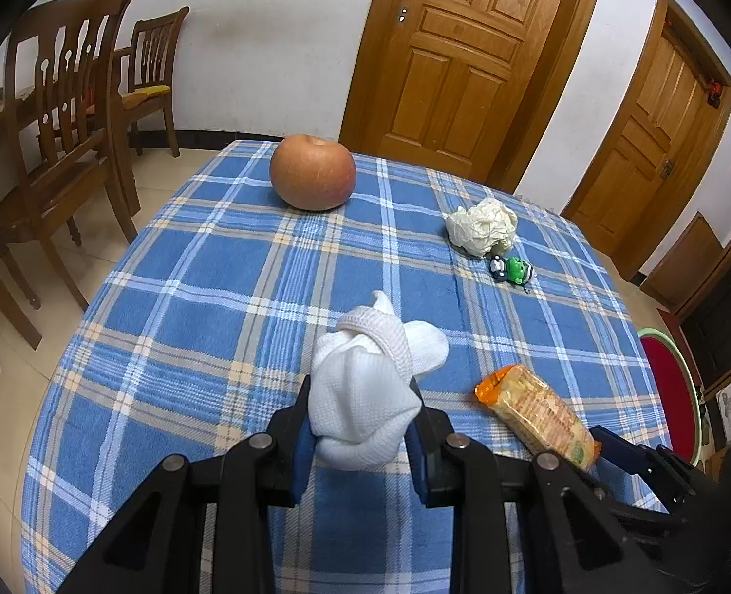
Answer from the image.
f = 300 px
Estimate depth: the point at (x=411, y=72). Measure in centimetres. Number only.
125.2
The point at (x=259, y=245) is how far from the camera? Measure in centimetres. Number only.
21.6
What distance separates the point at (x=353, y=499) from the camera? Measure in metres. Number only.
0.118
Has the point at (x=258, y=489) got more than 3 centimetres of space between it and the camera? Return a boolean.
true
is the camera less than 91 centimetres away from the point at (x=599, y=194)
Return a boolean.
false
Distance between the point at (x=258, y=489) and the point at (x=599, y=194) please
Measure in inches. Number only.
90.4
